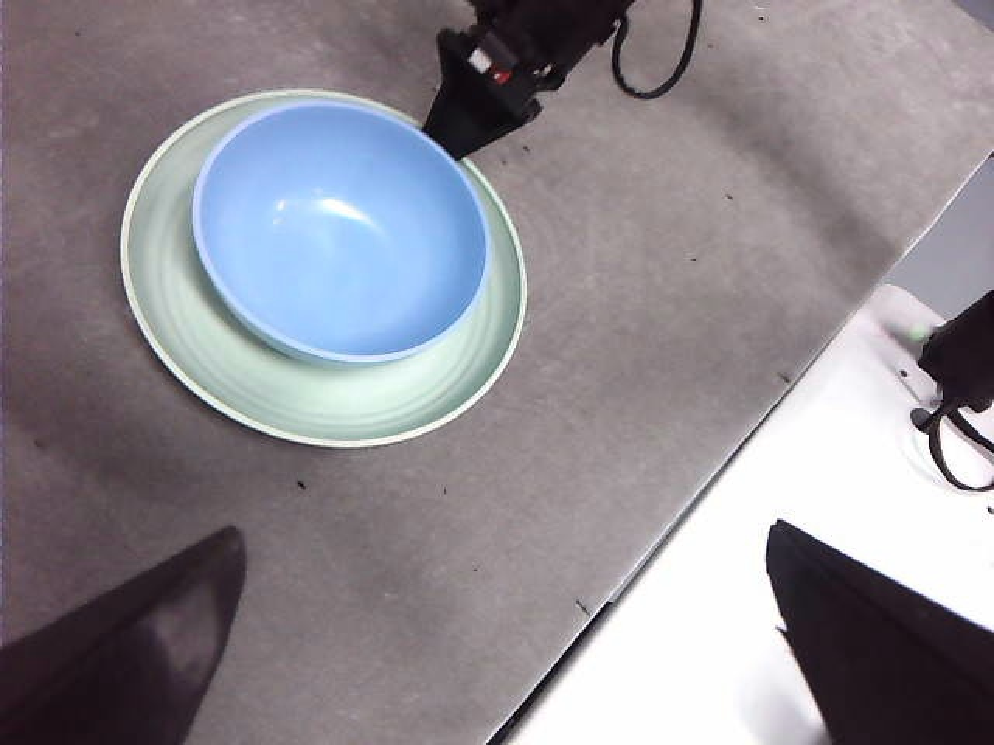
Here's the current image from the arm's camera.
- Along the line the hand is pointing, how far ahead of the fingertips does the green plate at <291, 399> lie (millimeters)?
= 236
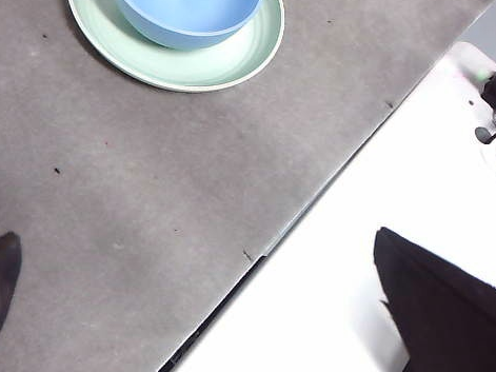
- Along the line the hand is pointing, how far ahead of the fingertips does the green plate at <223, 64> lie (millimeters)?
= 320
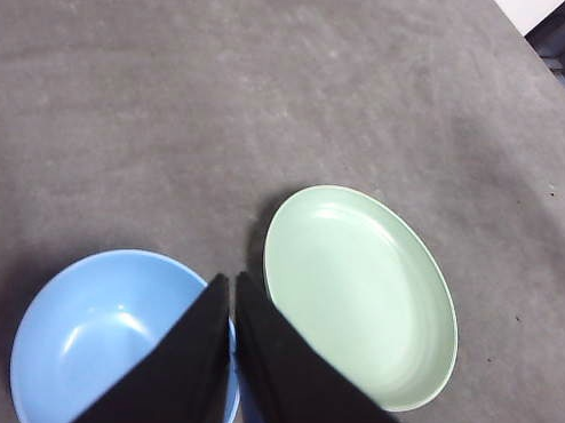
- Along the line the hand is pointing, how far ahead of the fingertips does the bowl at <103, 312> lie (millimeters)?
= 192
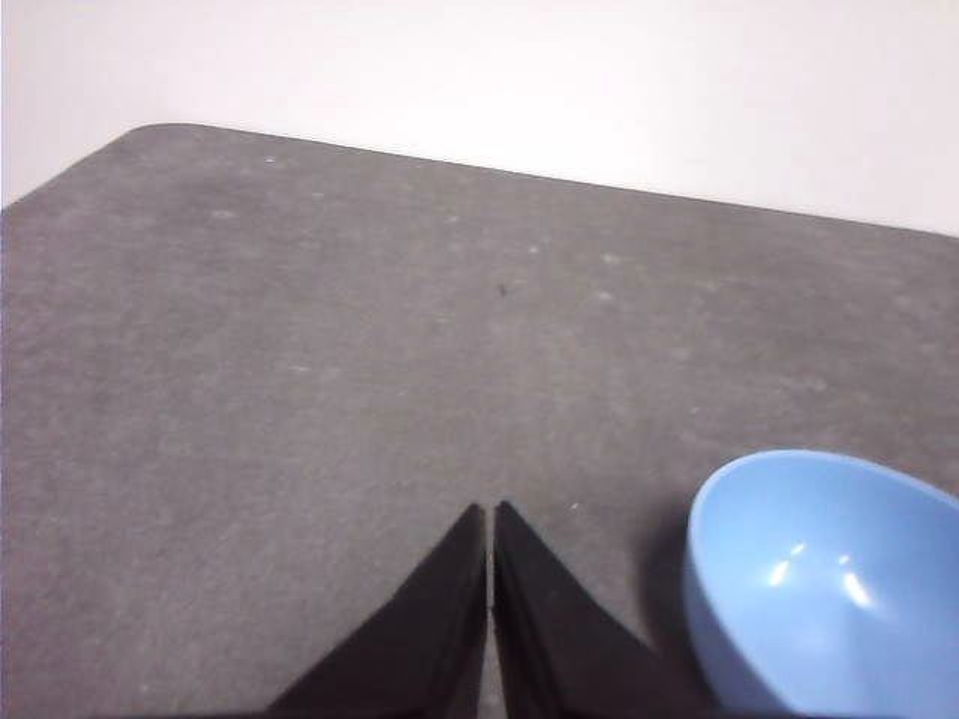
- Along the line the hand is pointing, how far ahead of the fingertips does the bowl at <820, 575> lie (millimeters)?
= 126
